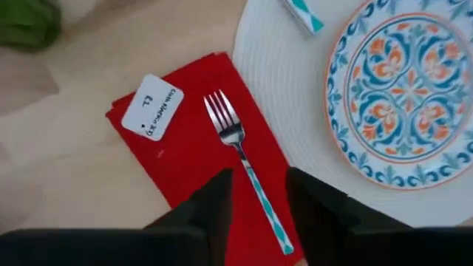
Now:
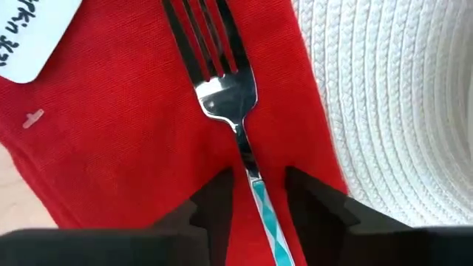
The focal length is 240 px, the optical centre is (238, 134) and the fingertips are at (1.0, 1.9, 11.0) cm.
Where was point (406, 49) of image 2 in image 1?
[300, 112]
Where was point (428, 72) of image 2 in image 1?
[315, 122]
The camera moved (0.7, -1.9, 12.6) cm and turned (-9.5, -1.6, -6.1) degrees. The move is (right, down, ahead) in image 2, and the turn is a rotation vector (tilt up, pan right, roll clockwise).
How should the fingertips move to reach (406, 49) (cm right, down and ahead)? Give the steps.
Same point in image 1: (300, 112)
Lens distortion: small
Without the rotation = (300, 112) rotated by (9.5, 1.6, 6.1) degrees = (313, 78)
Disparity in x = 313 − 406 = -93 px
Pixels from centre = 313 − 238 = 75 px
Depth = (focal length × move right − pixels from centre × move ahead) / disparity = (240 × 0.7 − 75 × 12.6) / (-93) = (168 − 945) / (-93) = -777 / (-93) = 8.4 cm
Right of the camera = (x − centre x) × depth / focal length = (406 − 238) × 8.4 / 240 = 5.9 cm
Down from the camera = (y − centre y) × depth / focal length = (49 − 134) × 8.4 / 240 = -3.0 cm
Offset = (right, down, depth) − fingertips = (5.9, -3.0, 8.4) − (1.0, 1.9, 11.0) = (4.9, -4.9, -2.6) cm
If I closed now, would that point be between the fingertips? no
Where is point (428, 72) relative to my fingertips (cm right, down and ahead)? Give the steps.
Same point in image 1: (315, 122)
Lens distortion: small
Without the rotation = (315, 122) rotated by (9.5, 1.6, 6.1) degrees = (327, 90)
Disparity in x = 327 − 428 = -101 px
Pixels from centre = 327 − 238 = 89 px
Depth = (focal length × move right − pixels from centre × move ahead) / disparity = (240 × 0.7 − 89 × 12.6) / (-101) = (168 − 1121.4) / (-101) = -953.4 / (-101) = 9.4 cm
Right of the camera = (x − centre x) × depth / focal length = (428 − 238) × 9.4 / 240 = 7.4 cm
Down from the camera = (y − centre y) × depth / focal length = (72 − 134) × 9.4 / 240 = -2.4 cm
Offset = (right, down, depth) − fingertips = (7.4, -2.4, 9.4) − (1.0, 1.9, 11.0) = (6.4, -4.3, -1.6) cm
If I closed now, would that point be between the fingertips? no
